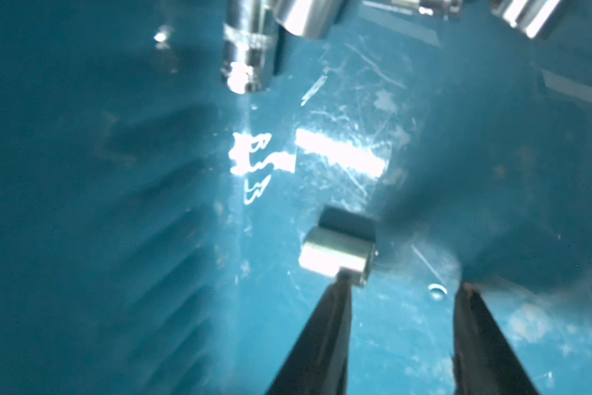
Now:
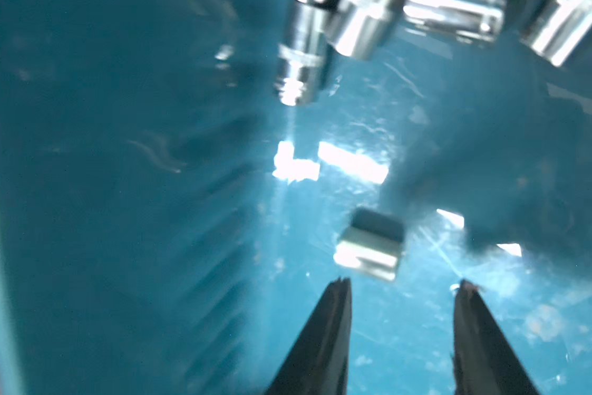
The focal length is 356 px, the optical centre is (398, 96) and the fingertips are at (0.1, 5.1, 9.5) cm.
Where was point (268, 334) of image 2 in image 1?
[238, 341]
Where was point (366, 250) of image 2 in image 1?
[334, 251]
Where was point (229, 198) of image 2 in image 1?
[181, 197]
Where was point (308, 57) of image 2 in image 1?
[256, 38]
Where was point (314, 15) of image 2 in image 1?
out of view
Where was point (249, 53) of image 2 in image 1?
[192, 35]
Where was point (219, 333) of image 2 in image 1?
[183, 340]
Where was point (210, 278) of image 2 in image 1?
[168, 281]
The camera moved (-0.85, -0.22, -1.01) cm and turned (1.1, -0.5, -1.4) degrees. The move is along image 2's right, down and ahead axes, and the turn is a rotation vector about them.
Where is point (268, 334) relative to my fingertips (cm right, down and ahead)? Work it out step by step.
Same point in image 1: (238, 341)
Lens distortion: small
Without the rotation = (238, 341) rotated by (-1.1, 0.5, 1.4) degrees = (234, 346)
Parallax in x = 234 - 268 = -34 px
Pixels from centre = 234 - 398 = -164 px
Depth = (focal length * move right - pixels from centre * move ahead) / parallax = (356 * (-0.85) - (-164) * (-1.01)) / (-34) = (-302.6 - 165.64) / (-34) = -468.24 / (-34) = 13.8 cm
Right of the camera: about -5.0 cm
Down from the camera: about 8.6 cm
From the fingertips = (right, down, depth) - fingertips = (-5.0, 8.6, 13.8) - (0.1, 5.1, 9.5) = (-5.1, 3.5, 4.3) cm
Between the fingers? no
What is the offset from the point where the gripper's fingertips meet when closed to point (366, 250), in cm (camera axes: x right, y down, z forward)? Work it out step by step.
Same point in image 1: (334, 251)
Lens distortion: small
Without the rotation = (334, 251) rotated by (-1.1, 0.5, 1.4) degrees = (333, 257)
Parallax in x = 333 - 366 = -33 px
Pixels from centre = 333 - 398 = -65 px
Depth = (focal length * move right - pixels from centre * move ahead) / parallax = (356 * (-0.85) - (-65) * (-1.01)) / (-33) = (-302.6 - 65.65) / (-33) = -368.25 / (-33) = 11.2 cm
Right of the camera: about -1.0 cm
Down from the camera: about 4.5 cm
From the fingertips = (right, down, depth) - fingertips = (-1.0, 4.5, 11.2) - (0.1, 5.1, 9.5) = (-1.1, -0.6, 1.7) cm
Between the fingers? no
